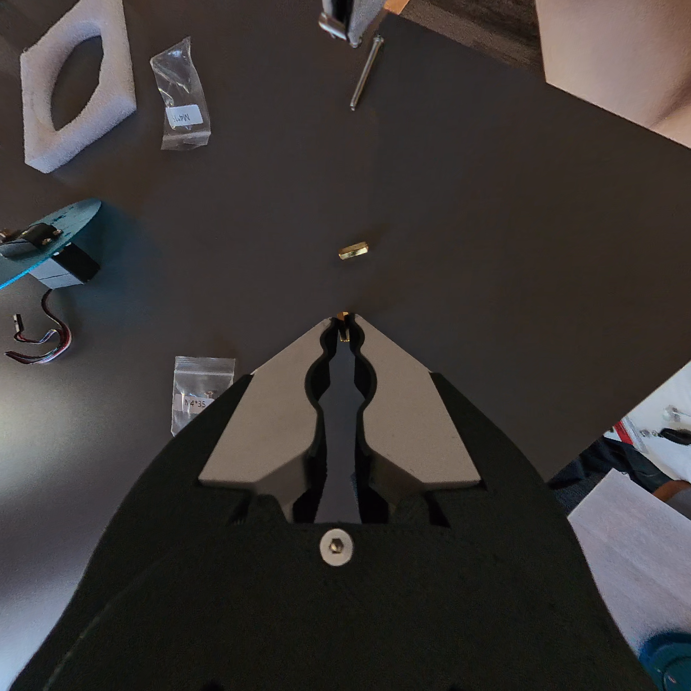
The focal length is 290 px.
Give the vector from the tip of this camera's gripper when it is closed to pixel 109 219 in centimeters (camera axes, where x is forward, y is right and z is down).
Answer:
(7.5, -18.4, -8.5)

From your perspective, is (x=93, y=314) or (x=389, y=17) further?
(x=93, y=314)

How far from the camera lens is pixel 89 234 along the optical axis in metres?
0.23

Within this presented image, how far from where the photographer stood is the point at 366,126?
16.2cm

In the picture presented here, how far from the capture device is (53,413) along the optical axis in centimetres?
23.3

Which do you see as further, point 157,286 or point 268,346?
point 157,286

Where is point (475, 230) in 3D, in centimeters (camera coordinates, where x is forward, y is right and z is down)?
(14.0, 6.3, -5.5)

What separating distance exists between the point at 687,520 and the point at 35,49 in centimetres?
97.3

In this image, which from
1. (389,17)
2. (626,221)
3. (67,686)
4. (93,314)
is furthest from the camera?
(93,314)

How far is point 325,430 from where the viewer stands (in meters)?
0.16

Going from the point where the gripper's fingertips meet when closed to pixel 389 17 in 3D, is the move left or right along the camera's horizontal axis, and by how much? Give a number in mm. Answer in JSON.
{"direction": "right", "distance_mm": 25}

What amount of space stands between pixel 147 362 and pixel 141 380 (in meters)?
0.01

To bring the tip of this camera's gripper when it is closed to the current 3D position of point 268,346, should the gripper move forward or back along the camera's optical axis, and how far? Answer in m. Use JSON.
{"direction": "forward", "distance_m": 0.019}

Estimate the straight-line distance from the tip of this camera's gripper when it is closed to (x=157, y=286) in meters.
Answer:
0.14

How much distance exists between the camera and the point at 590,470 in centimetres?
60.9

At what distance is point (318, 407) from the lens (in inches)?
3.28

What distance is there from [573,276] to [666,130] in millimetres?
328

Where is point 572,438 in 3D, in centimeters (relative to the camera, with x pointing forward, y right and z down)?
(12.2, 9.5, 3.9)

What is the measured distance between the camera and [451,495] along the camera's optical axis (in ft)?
0.20

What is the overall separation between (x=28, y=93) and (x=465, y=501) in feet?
1.47

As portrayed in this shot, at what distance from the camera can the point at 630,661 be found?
0.04m

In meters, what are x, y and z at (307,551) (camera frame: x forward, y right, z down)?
(0.050, -0.007, 0.035)

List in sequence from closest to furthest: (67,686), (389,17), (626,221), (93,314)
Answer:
(67,686) → (626,221) → (389,17) → (93,314)

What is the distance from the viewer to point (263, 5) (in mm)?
192

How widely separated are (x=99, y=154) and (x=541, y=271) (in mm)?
333

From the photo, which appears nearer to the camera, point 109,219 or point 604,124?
point 604,124

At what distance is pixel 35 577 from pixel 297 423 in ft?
1.03
